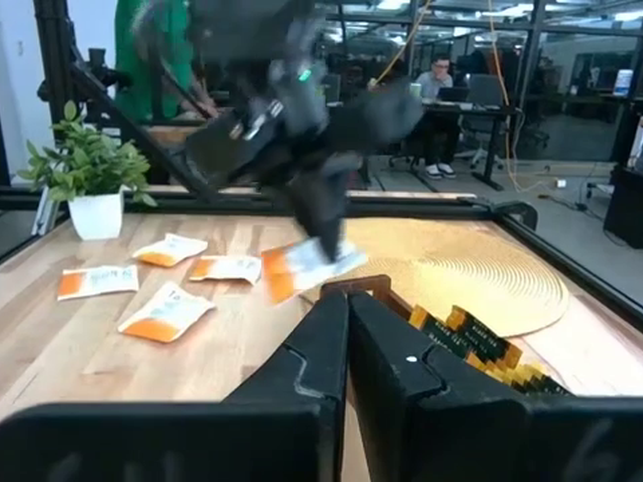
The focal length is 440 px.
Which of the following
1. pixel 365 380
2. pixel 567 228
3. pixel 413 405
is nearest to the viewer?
pixel 413 405

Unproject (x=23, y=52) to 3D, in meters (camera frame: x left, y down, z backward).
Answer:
(1.920, -1.213, -2.737)

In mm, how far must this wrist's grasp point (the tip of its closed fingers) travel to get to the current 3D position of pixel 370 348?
30

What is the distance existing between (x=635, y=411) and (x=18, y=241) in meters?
0.681

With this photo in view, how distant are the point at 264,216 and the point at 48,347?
1.336 ft

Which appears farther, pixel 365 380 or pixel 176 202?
pixel 176 202

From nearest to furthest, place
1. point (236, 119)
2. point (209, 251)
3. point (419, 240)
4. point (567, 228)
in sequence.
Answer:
point (236, 119) < point (209, 251) < point (419, 240) < point (567, 228)

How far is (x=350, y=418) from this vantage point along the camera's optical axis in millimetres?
309

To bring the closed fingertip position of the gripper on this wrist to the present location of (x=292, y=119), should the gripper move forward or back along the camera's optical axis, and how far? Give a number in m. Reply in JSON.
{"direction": "forward", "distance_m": 0.175}

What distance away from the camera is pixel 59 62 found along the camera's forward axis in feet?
1.980

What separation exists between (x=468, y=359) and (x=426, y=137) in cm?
394.1

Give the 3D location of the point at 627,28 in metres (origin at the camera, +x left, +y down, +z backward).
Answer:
(-2.661, -1.846, -3.789)

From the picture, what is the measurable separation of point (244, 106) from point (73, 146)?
362 millimetres

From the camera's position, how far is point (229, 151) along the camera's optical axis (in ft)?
0.908

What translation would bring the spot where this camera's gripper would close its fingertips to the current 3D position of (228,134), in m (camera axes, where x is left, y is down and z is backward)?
(0.068, -0.086, -0.165)

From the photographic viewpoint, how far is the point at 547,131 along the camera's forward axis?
4.152 m

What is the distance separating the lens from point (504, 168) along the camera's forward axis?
4.341 m

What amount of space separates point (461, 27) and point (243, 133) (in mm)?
4124

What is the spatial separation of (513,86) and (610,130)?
0.974 metres

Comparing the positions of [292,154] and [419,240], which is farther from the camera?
[419,240]

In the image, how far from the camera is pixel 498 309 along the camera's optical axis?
46.8 cm

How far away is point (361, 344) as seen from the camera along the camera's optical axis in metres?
0.086

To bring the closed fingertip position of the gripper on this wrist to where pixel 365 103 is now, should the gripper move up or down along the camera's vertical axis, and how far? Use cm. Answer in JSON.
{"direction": "up", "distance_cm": 10.1}

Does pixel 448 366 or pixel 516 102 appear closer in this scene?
pixel 448 366

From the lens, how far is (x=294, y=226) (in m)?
0.682

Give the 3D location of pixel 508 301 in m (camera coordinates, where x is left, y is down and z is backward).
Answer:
(-0.207, 0.068, -0.485)

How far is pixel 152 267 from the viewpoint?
0.523m
